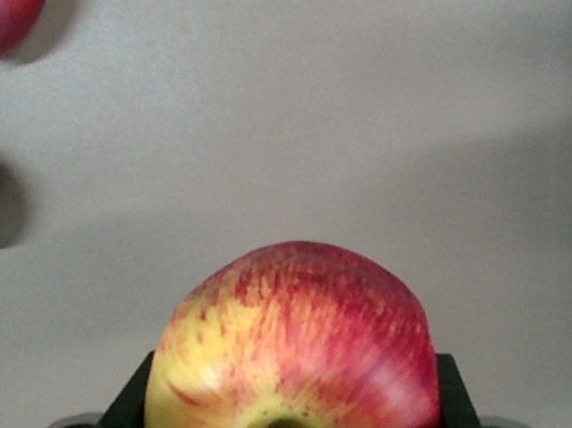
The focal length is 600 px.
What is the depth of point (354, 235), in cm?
35.6
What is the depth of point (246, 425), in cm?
11.5
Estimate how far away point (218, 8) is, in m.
0.329
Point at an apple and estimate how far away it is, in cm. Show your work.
Pixel: (292, 404)
Endpoints: (147, 388), (436, 388)
Size in pixels = 436 - 147 = 289 px
Actual size ≈ 5.9 cm
Depth = focal length · actual size / size in pixels = 600 · 5.9 / 289 = 12.2 cm
